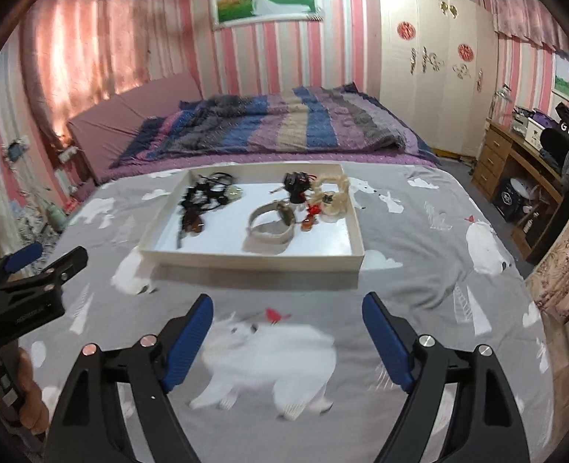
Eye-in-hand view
Which is further off, the point at 175,284 or the point at 179,68?
A: the point at 175,284 B: the point at 179,68
-> B
what depth is the point at 429,264 at
A: 50 centimeters B: 28 centimeters C: 87 centimeters
-> B
Work out how far the point at 309,131 is from the camera's viewpoint.
A: 195 centimeters B: 119 centimeters
-> B
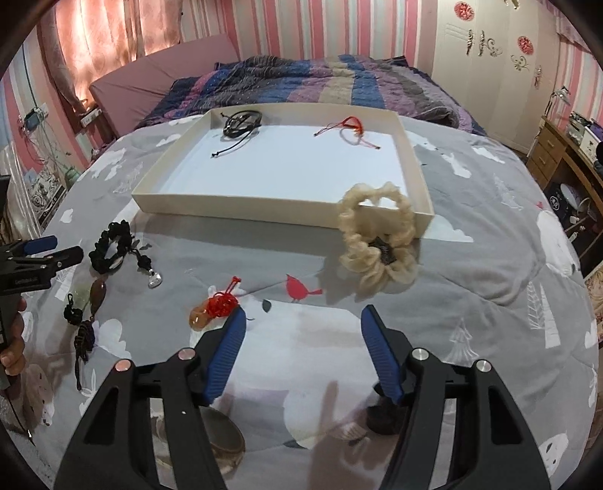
Which is further off, the point at 256,75 or the point at 379,302?
A: the point at 256,75 B: the point at 379,302
-> A
what depth is the point at 287,69 at
A: 262 centimeters B: 130 centimeters
-> B
Work out how far the point at 119,341 is from the camera's viewpoint.
A: 33 centimeters B: 7 centimeters C: 15 centimeters
-> C
